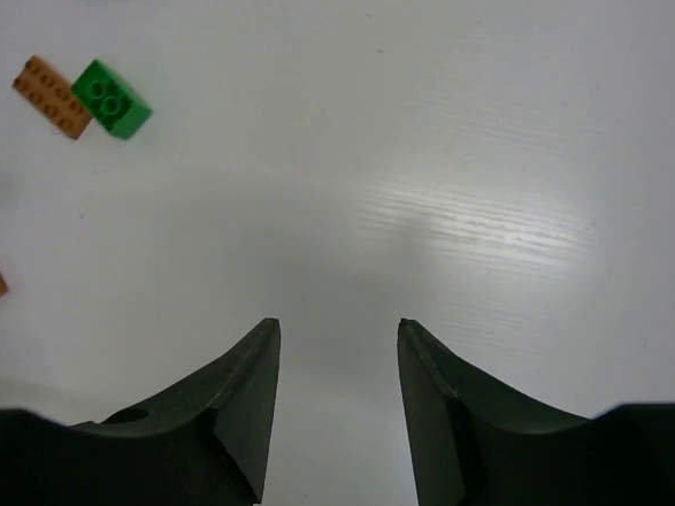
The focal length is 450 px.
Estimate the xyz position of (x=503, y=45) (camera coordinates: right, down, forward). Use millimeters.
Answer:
(112, -141, 305)

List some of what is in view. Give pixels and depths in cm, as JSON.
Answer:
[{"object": "green brick", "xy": [109, 99], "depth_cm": 33.4}]

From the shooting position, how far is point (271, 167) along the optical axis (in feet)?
1.100

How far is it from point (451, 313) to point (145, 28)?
0.312 m

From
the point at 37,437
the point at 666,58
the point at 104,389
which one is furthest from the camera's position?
the point at 104,389

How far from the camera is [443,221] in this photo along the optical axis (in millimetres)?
317

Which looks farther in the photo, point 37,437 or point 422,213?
point 422,213

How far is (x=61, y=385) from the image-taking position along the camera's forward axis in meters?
0.374

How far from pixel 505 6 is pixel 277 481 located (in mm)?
382

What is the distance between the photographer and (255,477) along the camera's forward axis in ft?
0.345

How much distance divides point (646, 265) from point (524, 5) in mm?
193

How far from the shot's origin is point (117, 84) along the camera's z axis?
32.8cm

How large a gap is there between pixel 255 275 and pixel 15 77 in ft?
0.826

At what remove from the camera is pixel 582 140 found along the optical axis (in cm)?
30.0

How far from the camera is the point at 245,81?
33.5 centimetres

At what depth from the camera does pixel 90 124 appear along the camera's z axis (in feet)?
1.170

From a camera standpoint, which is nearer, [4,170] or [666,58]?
[666,58]

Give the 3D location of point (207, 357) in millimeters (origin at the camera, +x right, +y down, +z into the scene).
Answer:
(-101, 81, 352)
